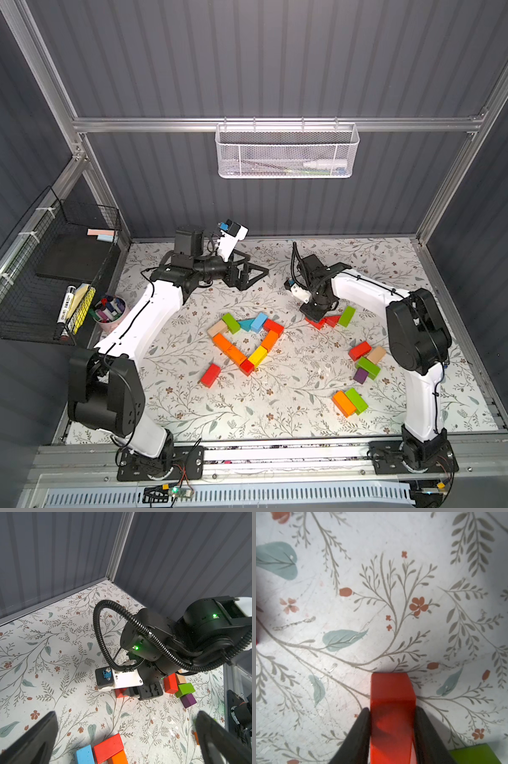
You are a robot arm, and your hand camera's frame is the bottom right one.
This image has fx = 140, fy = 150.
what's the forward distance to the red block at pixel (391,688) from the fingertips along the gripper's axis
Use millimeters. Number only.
6

